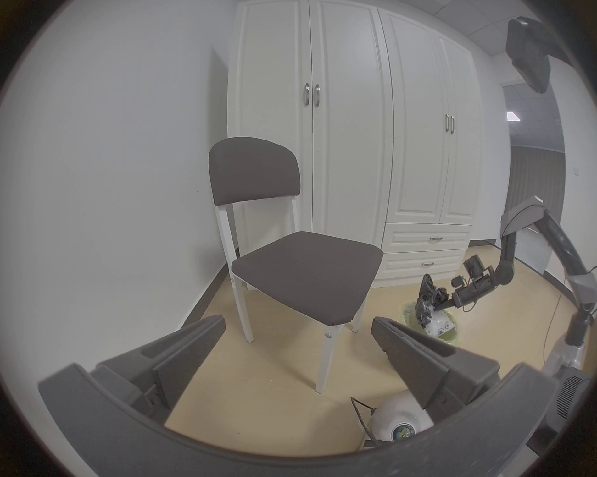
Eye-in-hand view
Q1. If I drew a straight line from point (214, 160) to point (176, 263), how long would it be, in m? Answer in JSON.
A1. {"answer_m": 0.51}

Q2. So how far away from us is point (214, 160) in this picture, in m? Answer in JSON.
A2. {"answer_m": 0.38}

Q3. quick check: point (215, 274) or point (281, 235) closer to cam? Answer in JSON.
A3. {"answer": "point (281, 235)"}

